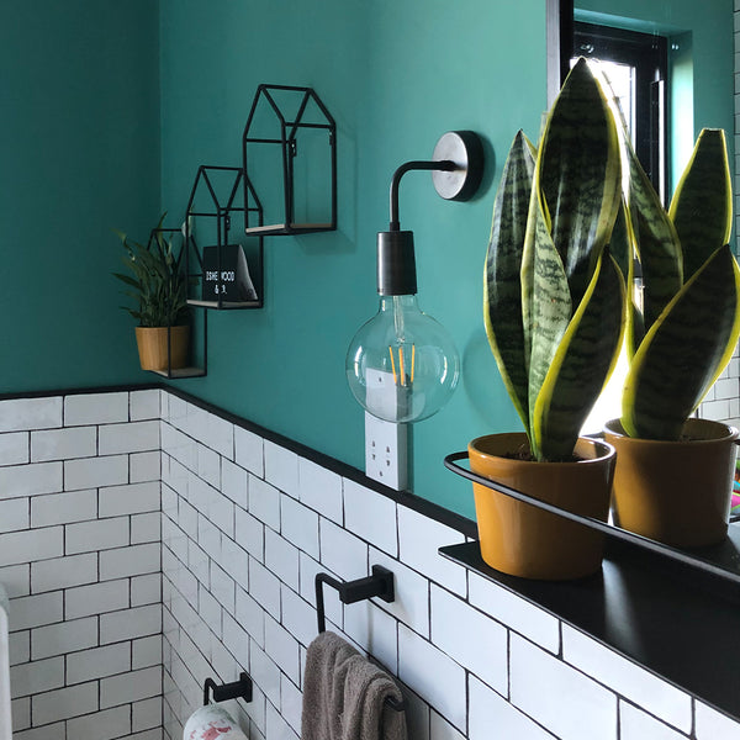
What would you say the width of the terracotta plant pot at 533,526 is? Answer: 13.7 centimeters
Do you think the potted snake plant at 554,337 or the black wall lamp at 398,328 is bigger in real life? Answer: the potted snake plant
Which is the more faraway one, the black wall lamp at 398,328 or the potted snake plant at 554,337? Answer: the black wall lamp
